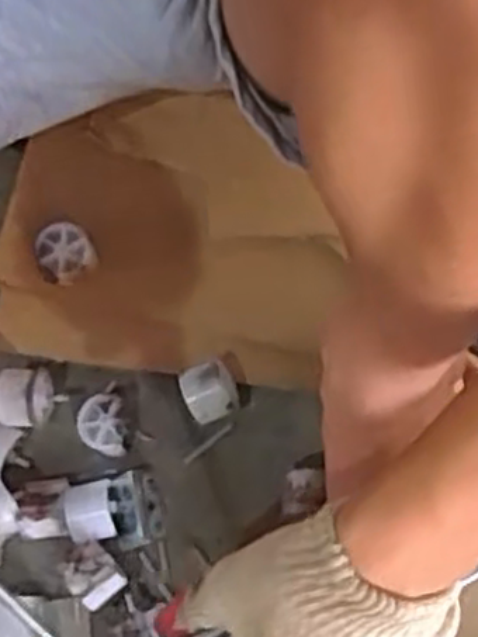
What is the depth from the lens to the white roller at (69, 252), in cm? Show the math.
Edges: (47, 224), (78, 277)
Physical size across the view ≈ 3.7 cm
Size in pixels = √((78 - 47)² + (277 - 224)²) = 61 px
Focal length ≈ 980 px
Distance from the camera = focal length · physical size / size in pixels = 980 · 3.7 / 61 = 59.4 cm
